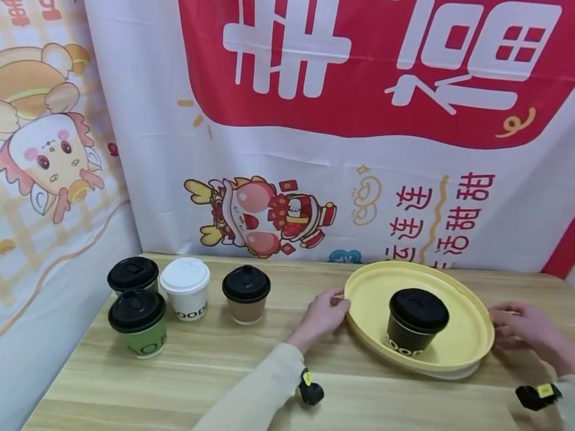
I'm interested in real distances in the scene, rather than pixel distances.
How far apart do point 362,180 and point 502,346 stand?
1.364 feet

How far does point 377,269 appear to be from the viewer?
28.35 inches

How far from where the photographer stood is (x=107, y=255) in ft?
2.36

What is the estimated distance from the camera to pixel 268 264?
0.82 metres

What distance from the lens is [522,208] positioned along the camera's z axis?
71.1cm

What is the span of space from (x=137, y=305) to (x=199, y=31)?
51.6 cm

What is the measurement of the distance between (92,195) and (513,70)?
0.79 m

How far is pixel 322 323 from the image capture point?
0.57m

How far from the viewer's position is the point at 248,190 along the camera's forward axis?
0.72m

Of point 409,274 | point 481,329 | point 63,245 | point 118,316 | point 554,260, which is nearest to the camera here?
point 118,316

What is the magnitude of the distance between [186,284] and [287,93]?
0.42 metres

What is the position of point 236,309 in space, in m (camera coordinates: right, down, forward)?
(-0.101, 0.205, 0.666)

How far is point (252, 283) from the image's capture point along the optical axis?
61.8 centimetres

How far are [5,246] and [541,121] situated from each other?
2.914ft

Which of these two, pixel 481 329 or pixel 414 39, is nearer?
pixel 414 39

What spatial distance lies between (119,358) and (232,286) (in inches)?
9.34

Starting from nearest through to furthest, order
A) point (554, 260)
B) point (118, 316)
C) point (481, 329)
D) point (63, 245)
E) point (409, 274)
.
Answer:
point (118, 316)
point (63, 245)
point (481, 329)
point (409, 274)
point (554, 260)

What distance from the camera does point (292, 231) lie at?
79.4 centimetres

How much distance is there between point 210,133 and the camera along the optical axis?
0.65m

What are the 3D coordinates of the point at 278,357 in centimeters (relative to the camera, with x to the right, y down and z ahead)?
(-1.4, 23.4, 51.2)

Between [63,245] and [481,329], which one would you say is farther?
[481,329]

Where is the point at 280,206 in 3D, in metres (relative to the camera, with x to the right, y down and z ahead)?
(-0.016, -0.023, 0.750)
